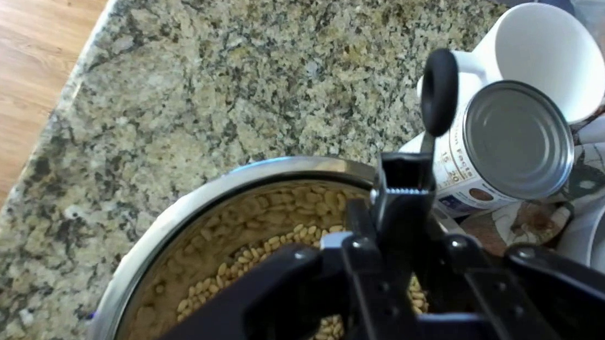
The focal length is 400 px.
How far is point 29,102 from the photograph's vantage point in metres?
1.113

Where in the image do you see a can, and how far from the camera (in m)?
(519, 139), 0.242 m

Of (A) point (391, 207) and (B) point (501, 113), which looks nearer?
(A) point (391, 207)

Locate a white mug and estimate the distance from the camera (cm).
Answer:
(548, 61), 30.3 cm

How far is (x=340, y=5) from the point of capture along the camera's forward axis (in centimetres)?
37.1

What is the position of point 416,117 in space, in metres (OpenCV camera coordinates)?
(0.101, -0.046, 0.356)

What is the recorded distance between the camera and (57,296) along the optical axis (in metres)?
0.266

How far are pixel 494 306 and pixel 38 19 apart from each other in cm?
142.8

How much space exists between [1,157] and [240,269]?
1.084 metres

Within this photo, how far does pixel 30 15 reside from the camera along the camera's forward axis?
1.179 metres

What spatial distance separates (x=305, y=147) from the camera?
1.079 ft

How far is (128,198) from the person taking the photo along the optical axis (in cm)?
29.1

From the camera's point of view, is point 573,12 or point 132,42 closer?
point 132,42

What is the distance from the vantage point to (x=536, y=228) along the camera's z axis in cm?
31.9

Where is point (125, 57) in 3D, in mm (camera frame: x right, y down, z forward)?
(-137, -88, 318)

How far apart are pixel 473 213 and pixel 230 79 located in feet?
0.707

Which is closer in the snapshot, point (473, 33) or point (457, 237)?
point (457, 237)

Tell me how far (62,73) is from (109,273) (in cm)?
108.5

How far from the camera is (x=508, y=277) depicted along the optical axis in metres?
0.099
